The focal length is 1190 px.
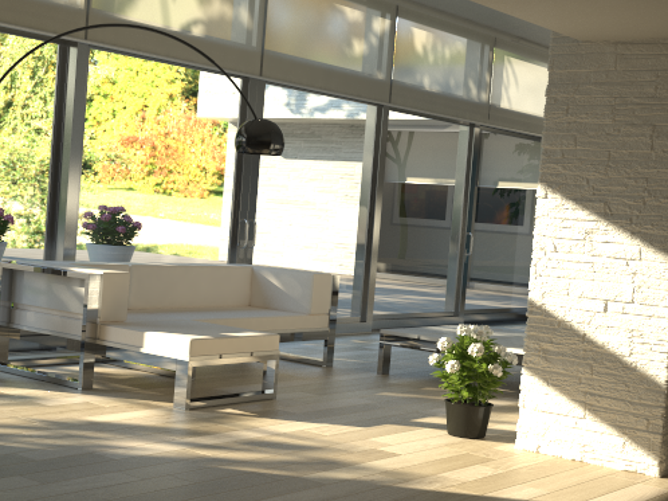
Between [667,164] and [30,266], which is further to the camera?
[30,266]

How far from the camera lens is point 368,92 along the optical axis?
34.7 ft

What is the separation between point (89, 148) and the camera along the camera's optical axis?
798 cm

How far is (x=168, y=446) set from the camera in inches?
203

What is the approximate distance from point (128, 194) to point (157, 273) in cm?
97

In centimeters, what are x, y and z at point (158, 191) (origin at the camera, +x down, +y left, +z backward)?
(-43, 127, -858)

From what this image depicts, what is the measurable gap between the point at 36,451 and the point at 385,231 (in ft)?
22.3

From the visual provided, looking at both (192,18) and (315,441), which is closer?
(315,441)

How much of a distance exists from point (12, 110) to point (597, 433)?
13.6ft

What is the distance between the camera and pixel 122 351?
6345 mm

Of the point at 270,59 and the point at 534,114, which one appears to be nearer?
the point at 270,59

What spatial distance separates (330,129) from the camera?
405 inches

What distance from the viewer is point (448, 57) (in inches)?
459

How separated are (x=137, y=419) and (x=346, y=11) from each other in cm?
544

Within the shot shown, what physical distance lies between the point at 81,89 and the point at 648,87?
385cm

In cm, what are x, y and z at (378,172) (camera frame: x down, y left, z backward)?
(-70, -40, -1088)

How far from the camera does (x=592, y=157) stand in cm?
569

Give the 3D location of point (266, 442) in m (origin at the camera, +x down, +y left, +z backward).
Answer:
(0.88, 0.31, -5.44)

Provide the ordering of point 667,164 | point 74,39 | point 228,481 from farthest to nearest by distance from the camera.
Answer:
point 74,39
point 667,164
point 228,481

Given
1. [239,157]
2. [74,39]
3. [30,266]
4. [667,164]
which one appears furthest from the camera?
[239,157]

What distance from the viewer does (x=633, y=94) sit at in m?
5.59

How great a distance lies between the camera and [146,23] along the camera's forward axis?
8239 mm

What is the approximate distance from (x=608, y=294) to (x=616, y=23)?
124 centimetres
